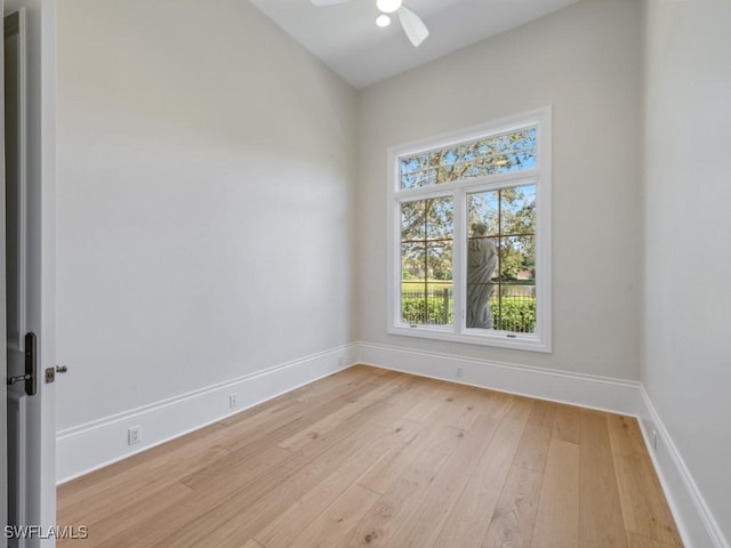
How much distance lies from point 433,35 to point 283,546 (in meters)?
4.40

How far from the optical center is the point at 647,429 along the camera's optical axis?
7.72 ft

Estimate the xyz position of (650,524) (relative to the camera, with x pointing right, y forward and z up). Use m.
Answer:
(1.42, 1.59, -1.25)

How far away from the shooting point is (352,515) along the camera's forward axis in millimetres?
1646

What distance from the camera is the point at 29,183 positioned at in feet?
3.41

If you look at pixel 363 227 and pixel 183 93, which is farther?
pixel 363 227

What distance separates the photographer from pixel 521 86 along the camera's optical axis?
3287 mm

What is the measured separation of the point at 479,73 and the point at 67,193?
384 cm

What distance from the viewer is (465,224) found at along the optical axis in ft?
12.2

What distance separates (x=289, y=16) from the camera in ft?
10.4

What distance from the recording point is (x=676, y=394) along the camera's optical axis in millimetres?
1701

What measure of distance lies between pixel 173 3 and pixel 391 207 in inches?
109

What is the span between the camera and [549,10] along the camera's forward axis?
122 inches

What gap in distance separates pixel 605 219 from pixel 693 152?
5.02ft

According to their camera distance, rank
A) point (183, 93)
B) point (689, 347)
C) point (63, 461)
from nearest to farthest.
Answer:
point (689, 347) → point (63, 461) → point (183, 93)

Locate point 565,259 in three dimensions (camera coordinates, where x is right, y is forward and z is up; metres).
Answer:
(1.92, 3.07, 0.14)

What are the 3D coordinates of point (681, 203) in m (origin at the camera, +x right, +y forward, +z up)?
(1.65, 1.67, 0.37)

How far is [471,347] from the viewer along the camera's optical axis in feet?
11.7

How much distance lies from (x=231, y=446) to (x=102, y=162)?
2113 millimetres

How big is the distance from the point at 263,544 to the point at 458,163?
3.77 meters

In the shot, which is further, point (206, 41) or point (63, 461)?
point (206, 41)

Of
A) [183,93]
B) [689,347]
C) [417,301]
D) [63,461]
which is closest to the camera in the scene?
[689,347]

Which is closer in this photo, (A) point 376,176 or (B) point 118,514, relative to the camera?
(B) point 118,514
